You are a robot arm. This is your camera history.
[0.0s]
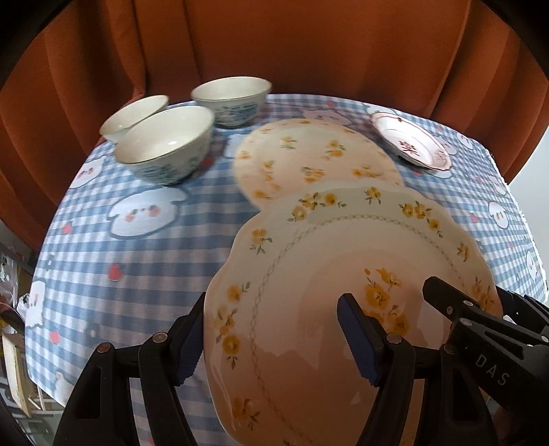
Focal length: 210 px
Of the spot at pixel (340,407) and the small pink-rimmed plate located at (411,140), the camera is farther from the small pink-rimmed plate located at (411,140).
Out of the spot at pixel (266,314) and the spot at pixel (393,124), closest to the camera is the spot at pixel (266,314).
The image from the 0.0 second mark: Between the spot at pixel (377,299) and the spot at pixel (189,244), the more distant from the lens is the spot at pixel (189,244).
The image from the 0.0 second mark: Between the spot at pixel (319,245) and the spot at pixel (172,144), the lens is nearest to the spot at pixel (319,245).
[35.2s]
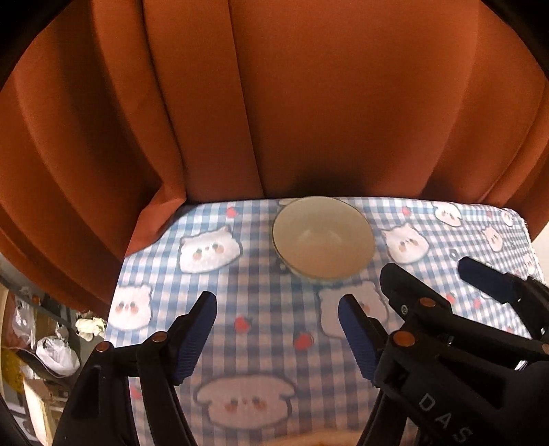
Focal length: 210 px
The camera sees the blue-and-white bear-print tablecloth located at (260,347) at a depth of 23 cm.
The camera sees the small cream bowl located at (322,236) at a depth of 29 cm.
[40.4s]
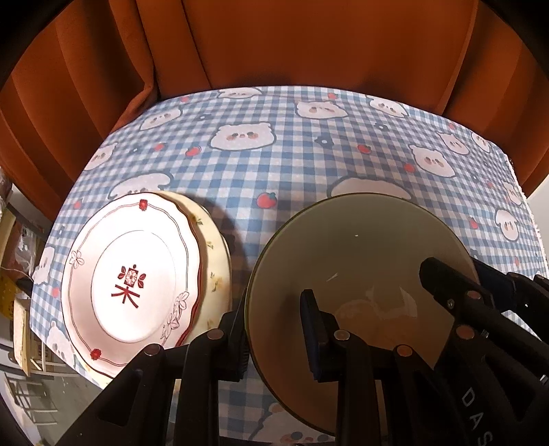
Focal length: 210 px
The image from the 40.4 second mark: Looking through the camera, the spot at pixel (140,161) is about 28 cm away.
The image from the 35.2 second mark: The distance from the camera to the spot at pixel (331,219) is 28 cm.
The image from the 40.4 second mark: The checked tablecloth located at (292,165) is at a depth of 26 cm.
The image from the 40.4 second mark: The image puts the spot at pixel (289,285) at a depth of 11 cm.
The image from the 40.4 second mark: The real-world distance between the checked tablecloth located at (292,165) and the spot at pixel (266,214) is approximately 8 cm.
